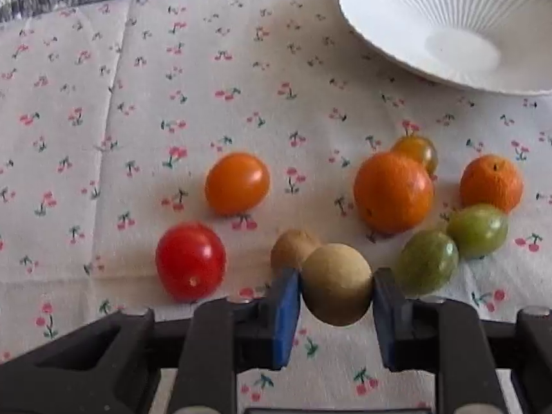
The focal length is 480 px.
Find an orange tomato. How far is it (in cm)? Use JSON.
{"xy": [237, 181], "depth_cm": 25.4}
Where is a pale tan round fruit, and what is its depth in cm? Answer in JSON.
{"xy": [334, 273], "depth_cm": 13.8}
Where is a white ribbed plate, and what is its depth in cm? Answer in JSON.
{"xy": [466, 27], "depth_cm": 41.4}
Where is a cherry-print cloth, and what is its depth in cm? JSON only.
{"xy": [73, 131], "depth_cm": 29.8}
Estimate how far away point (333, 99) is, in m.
0.334
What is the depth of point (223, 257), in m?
0.221
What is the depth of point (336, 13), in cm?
42.0
